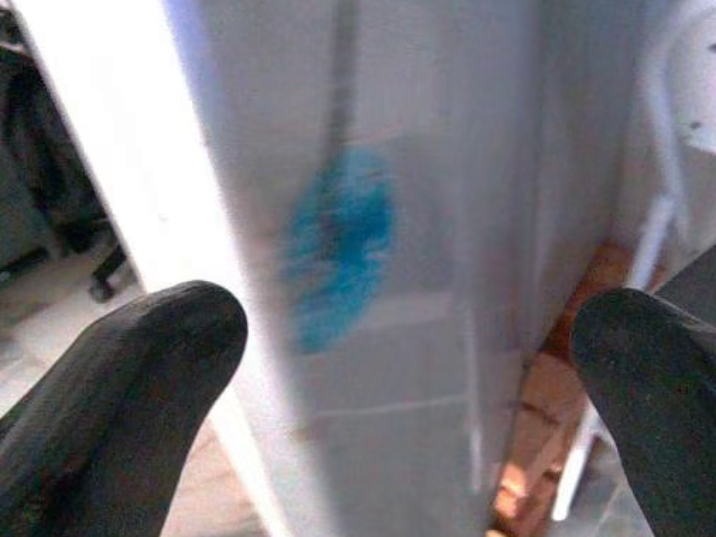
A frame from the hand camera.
estimated depth of point x=596, y=403 (inches):
3.8
farther from lens, point x=617, y=378 or point x=34, y=170:
point x=34, y=170
point x=694, y=409 observed depth (inches):
2.7
distance camera to point x=9, y=115 (inches):
41.3
point x=510, y=435–point x=617, y=378 distance (inches):
26.7
3D dist point x=34, y=170 to point x=79, y=404 (inches):
46.5
distance to point x=510, y=435 minus distance to point x=79, y=404 (inches):
25.8
